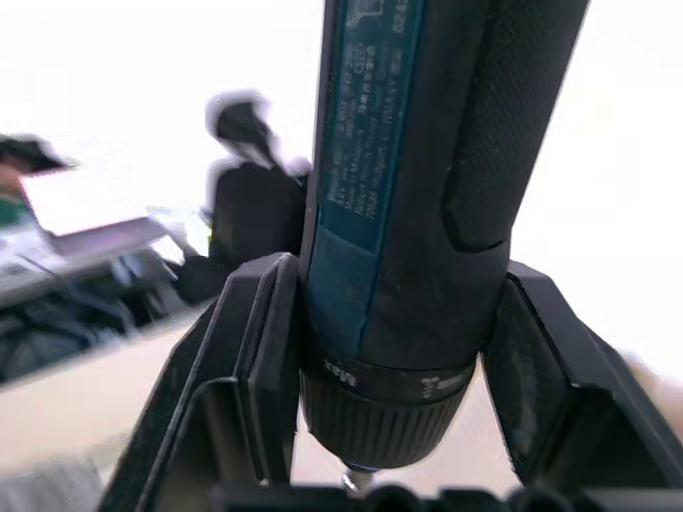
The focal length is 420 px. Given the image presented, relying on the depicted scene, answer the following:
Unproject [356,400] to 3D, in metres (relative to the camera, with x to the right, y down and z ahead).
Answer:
(0.003, 0.027, 0.076)

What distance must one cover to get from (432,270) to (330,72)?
0.033m

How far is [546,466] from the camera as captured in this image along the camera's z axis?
6.3 cm

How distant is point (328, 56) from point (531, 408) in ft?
0.203

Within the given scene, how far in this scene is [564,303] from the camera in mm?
70

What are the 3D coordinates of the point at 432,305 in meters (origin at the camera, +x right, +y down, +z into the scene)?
(0.014, 0.008, 0.066)

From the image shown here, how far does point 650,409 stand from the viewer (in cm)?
5.6

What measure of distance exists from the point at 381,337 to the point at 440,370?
1.3cm

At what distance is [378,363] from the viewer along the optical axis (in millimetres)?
71

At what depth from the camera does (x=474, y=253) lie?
0.063m

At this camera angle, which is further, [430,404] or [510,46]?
[430,404]

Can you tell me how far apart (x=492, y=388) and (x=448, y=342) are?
18 mm

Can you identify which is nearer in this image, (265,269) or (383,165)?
(383,165)

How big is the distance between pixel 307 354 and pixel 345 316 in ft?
0.048

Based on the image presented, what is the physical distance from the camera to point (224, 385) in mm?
57

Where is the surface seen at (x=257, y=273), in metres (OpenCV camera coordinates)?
(-0.016, 0.004, 0.079)

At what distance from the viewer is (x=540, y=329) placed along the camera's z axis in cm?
6.5

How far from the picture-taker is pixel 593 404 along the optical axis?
57mm

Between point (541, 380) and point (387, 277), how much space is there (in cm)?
2.8

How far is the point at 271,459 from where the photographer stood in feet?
0.209
